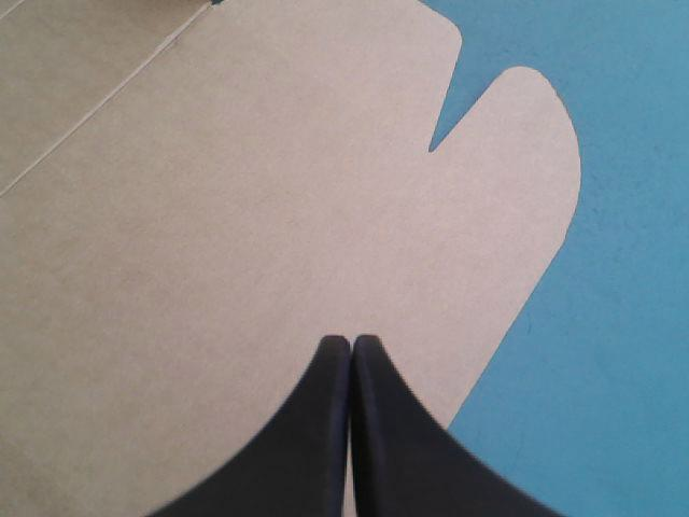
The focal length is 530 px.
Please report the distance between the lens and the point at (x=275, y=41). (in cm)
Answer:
36.5 centimetres
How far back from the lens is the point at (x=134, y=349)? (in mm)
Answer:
286 millimetres
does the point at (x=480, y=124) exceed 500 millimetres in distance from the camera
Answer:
No
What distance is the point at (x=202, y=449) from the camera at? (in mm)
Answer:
272 millimetres
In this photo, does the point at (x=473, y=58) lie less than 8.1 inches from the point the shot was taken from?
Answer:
No
